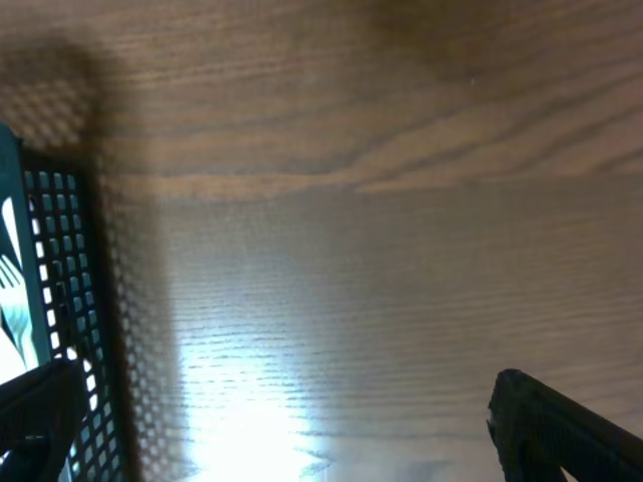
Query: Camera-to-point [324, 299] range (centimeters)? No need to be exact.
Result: Approximately 28 cm.
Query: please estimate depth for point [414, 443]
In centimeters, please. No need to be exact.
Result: Approximately 29 cm.
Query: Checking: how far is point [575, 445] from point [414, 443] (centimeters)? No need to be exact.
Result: Approximately 24 cm.
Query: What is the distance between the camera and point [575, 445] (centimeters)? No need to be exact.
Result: Approximately 7 cm.
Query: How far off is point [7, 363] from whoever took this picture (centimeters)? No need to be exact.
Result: Approximately 28 cm.
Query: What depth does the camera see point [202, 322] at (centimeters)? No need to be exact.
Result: Approximately 29 cm.
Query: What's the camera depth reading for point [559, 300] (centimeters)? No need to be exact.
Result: Approximately 28 cm.
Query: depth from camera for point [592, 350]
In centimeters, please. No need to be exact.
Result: Approximately 28 cm.
